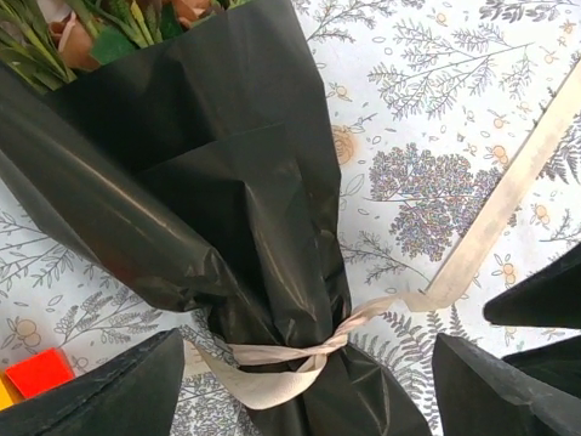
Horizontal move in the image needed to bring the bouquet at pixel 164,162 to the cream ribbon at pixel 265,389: right.
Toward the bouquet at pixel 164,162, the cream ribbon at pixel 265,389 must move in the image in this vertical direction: up.
